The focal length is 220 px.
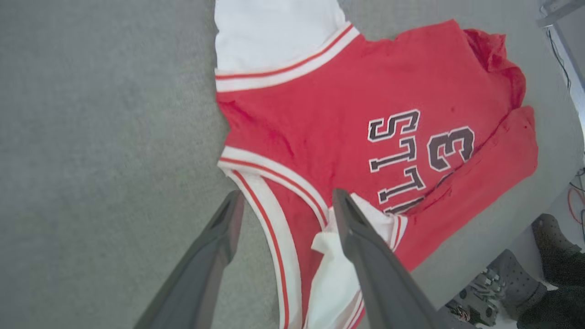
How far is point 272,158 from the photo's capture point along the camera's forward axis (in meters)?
0.191

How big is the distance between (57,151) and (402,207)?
0.294 meters

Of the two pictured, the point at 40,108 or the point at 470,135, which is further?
the point at 470,135

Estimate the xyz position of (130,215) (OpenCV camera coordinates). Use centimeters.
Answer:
(-11.8, 4.3, 16.4)

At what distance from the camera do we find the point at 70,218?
15.7 centimetres

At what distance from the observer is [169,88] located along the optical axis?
7.37 inches

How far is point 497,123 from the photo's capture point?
0.266m

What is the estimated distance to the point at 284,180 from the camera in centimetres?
18.9

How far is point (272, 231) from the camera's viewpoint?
0.605 feet

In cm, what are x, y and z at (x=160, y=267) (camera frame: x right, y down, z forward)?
(-9.6, 8.1, 16.3)

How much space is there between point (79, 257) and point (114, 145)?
8.3 centimetres

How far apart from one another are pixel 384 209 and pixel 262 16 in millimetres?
211

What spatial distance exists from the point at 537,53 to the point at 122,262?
59.1 centimetres

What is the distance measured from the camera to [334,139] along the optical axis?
20.6cm

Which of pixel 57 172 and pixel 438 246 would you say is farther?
pixel 438 246

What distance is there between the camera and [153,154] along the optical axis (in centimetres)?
17.5

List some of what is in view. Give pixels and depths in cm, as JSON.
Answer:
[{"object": "garment", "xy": [365, 100], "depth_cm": 22.1}]
